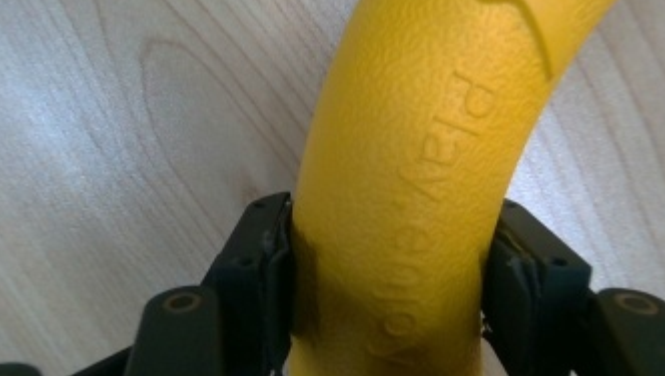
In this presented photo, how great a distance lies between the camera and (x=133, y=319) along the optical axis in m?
0.118

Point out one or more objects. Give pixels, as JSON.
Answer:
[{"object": "yellow ring", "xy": [421, 191]}]

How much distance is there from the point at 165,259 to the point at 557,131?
106 millimetres

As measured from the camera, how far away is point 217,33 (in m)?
0.107

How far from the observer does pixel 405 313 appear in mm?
68

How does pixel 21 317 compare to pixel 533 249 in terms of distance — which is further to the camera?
pixel 21 317

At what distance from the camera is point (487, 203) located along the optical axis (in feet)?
0.223

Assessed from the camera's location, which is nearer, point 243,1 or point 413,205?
point 413,205

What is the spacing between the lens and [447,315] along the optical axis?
7.0 centimetres

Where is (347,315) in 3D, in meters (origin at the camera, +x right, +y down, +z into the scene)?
(0.003, 0.021, 0.071)

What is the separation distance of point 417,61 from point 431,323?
0.133 ft

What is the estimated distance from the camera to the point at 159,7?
0.107 meters

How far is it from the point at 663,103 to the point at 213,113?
0.112 meters

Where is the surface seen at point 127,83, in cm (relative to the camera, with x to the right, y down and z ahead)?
(-5.1, -2.6, 11.0)

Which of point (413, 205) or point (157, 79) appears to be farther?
point (157, 79)

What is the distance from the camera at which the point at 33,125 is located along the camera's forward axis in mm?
112

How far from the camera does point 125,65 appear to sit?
0.358 ft

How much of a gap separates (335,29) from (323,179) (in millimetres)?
52
